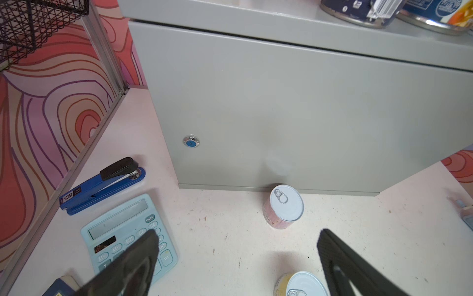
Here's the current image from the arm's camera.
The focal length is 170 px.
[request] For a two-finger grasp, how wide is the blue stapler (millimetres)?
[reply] 54
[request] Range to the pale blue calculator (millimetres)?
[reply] 306
